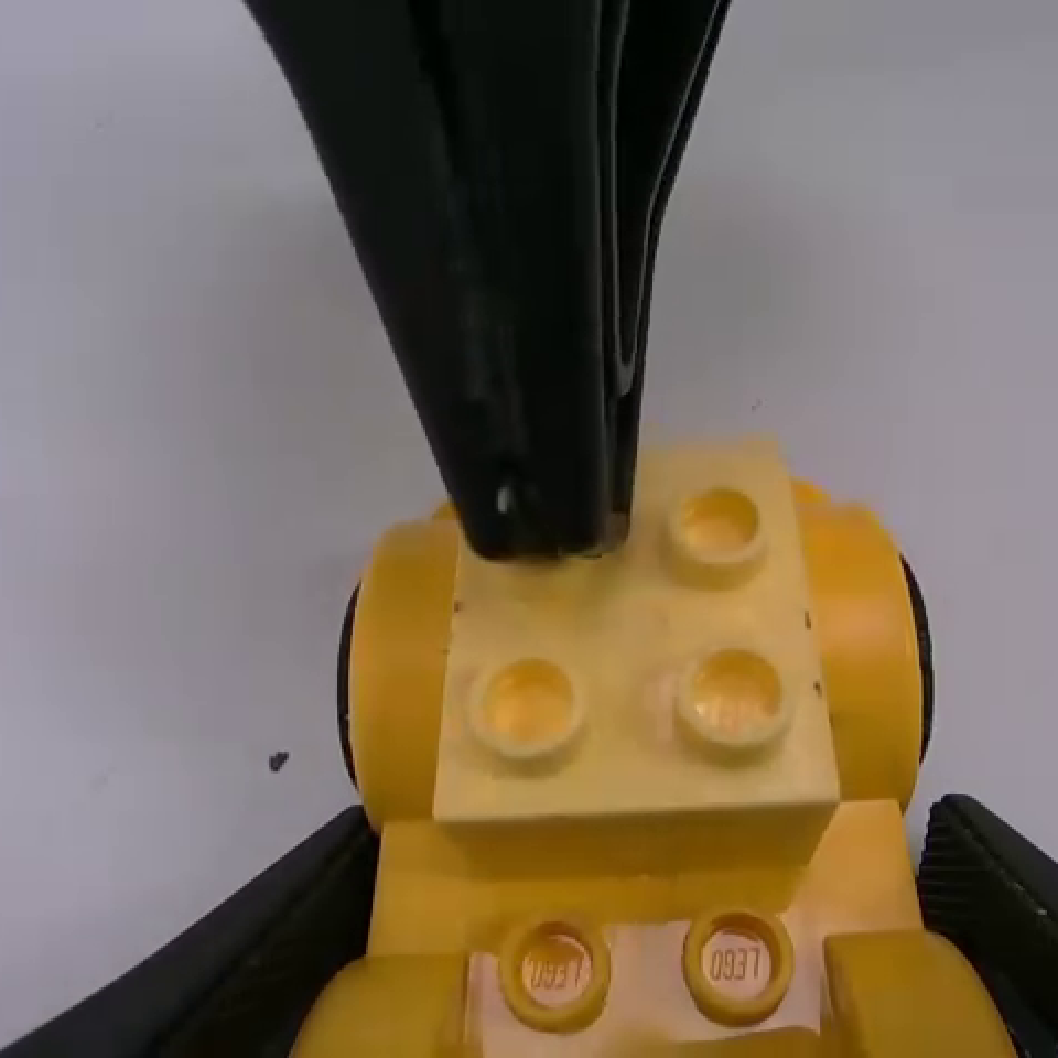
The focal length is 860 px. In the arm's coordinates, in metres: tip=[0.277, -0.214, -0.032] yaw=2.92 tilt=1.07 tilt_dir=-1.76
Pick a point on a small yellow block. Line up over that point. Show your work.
Small yellow block: at (640, 682)
Where the gripper would land: (660, 849)
Offset right in the picture ≈ 0.001 m
Offset up in the picture ≈ 0.004 m
Picture right, in the arm's axes = (cos(yaw), sin(yaw)) = (cos(2.92), sin(2.92)) = (-0.976, 0.220)
Picture up, in the arm's axes = (-sin(yaw), cos(yaw)) = (-0.220, -0.976)
Move = offset right × picture right + offset up × picture up = 0.001 × (-0.976, 0.220) + 0.004 × (-0.220, -0.976) = (-0.002, -0.004) m
Target = tip + move = (0.277, -0.214) + (-0.002, -0.004) = (0.275, -0.218) m
Distance to move = √((-0.002)² + (-0.004)²) = 0.004 m
Lined up already (within 0.02 m)? 0.004 < 0.02, so yes
